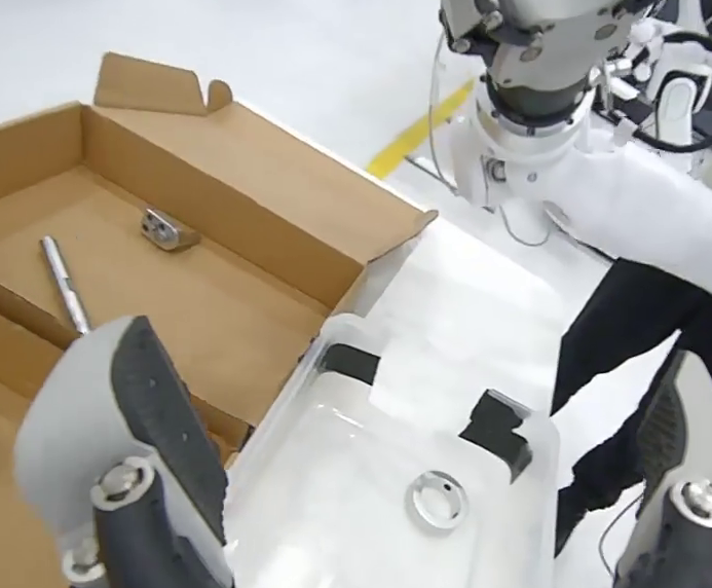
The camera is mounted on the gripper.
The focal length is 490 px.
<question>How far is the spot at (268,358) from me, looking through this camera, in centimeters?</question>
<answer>43.9</answer>
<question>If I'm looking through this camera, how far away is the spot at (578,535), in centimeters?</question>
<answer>124.9</answer>
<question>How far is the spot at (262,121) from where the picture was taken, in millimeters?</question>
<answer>708</answer>
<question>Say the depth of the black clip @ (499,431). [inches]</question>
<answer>14.7</answer>
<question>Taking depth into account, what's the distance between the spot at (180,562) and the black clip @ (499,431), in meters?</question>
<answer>0.339</answer>
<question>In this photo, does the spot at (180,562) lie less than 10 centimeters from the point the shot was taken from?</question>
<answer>Yes.</answer>
